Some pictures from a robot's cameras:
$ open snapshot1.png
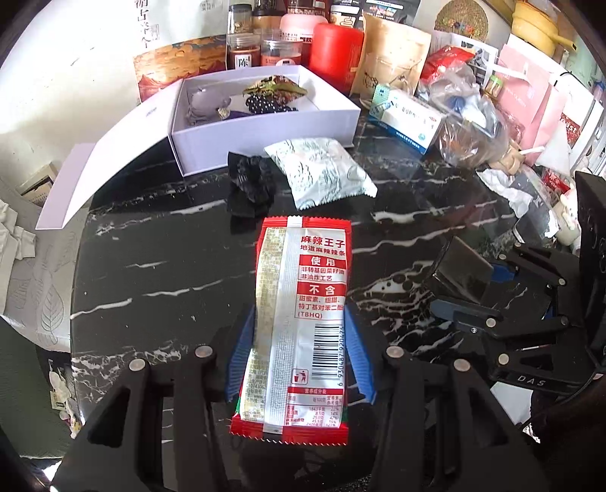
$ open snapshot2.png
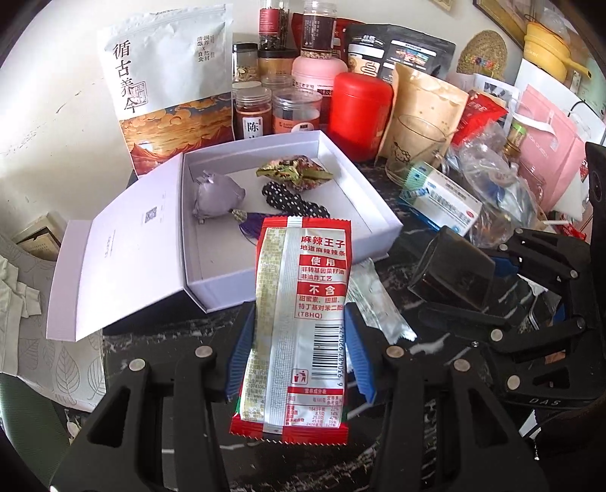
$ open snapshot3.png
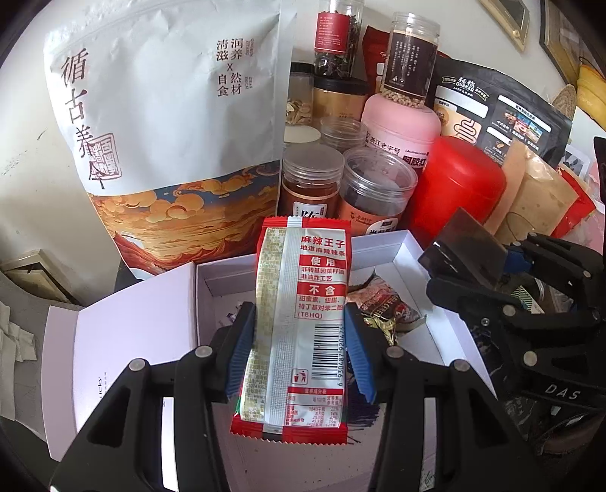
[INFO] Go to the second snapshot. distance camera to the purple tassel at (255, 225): 27.9 centimeters
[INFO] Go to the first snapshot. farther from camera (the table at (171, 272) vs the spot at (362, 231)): the spot at (362, 231)
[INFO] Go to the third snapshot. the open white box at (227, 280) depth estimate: 21.9 centimeters
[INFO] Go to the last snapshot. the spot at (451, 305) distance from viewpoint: 10.2 centimeters
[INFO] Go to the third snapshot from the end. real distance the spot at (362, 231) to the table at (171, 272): 18.3 centimeters
